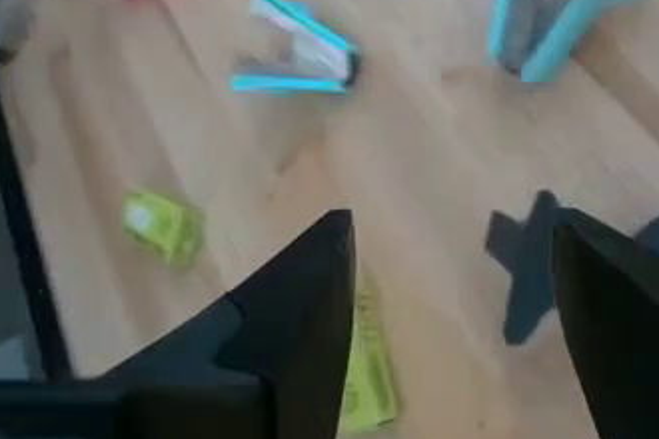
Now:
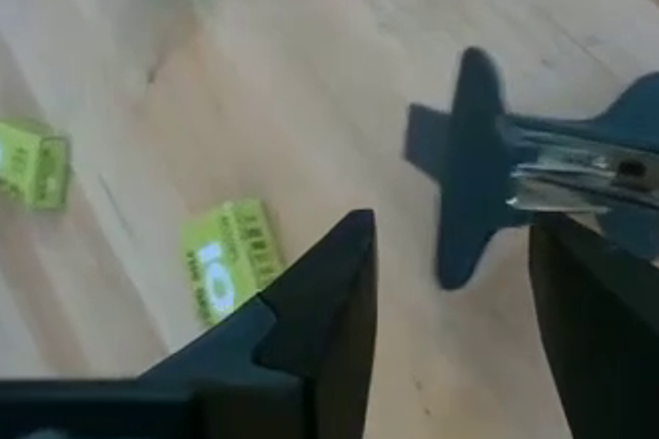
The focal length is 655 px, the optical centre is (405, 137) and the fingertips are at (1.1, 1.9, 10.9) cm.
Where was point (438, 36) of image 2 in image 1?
[514, 164]
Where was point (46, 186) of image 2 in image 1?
[183, 248]
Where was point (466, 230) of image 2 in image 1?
[532, 302]
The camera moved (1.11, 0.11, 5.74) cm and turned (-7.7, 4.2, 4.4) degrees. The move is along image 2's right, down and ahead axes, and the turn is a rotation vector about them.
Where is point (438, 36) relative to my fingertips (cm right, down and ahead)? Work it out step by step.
Same point in image 1: (514, 164)
Lens distortion: small
Corrected for the turn = (514, 164) rotated by (7.7, -4.2, -4.4) degrees = (464, 69)
Disparity in y = 69 - 36 = 33 px
Pixels from centre = 69 - 137 = -68 px
Depth = (focal length * move down - pixels from centre * move ahead) / disparity = (655 * 0.11 - (-68) * 5.74) / 33 = (72.05 - (-390.32)) / 33 = 462.37 / 33 = 14.0 cm
Right of the camera = (x - centre x) * depth / focal length = (438 - 405) * 14.0 / 655 = 0.7 cm
Down from the camera = (y - centre y) * depth / focal length = (36 - 137) * 14.0 / 655 = -2.2 cm
From the fingertips = (right, down, depth) - fingertips = (0.7, -2.2, 14.0) - (1.1, 1.9, 10.9) = (-0.4, -4.1, 3.1) cm
Between the fingers? no
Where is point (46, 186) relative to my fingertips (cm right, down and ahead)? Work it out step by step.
Same point in image 1: (183, 248)
Lens distortion: small
Corrected for the turn = (183, 248) rotated by (7.7, -4.2, -4.4) degrees = (138, 179)
Disparity in x = 138 - 46 = 92 px
Pixels from centre = 138 - 405 = -267 px
Depth = (focal length * move right - pixels from centre * move ahead) / disparity = (655 * 1.11 - (-267) * 5.74) / 92 = (727.05 - (-1532.58)) / 92 = 2259.63 / 92 = 24.6 cm
Right of the camera = (x - centre x) * depth / focal length = (46 - 405) * 24.6 / 655 = -13.5 cm
Down from the camera = (y - centre y) * depth / focal length = (186 - 137) * 24.6 / 655 = 1.8 cm
From the fingertips = (right, down, depth) - fingertips = (-13.5, 1.8, 24.6) - (1.1, 1.9, 10.9) = (-14.6, -0.1, 13.7) cm
Between the fingers? no
